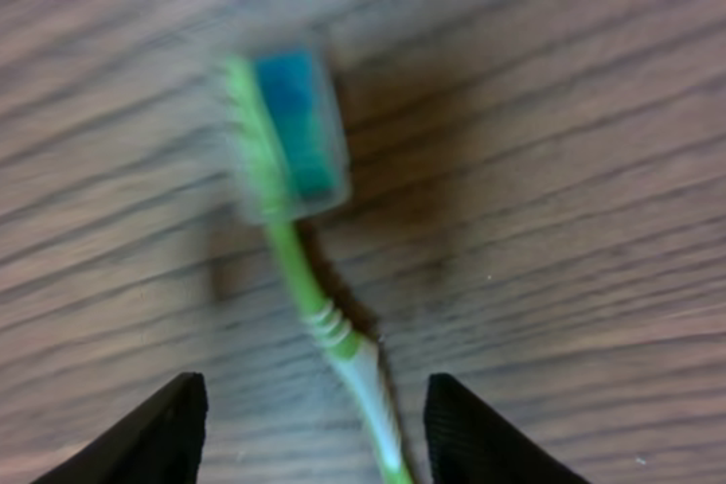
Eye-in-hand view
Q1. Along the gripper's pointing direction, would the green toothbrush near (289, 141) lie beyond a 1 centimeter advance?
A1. yes

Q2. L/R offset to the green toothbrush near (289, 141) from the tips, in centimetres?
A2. 0.4 centimeters left, roughly.

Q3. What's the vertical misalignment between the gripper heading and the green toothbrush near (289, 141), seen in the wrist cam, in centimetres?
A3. Shift 5.1 centimeters up to line up.

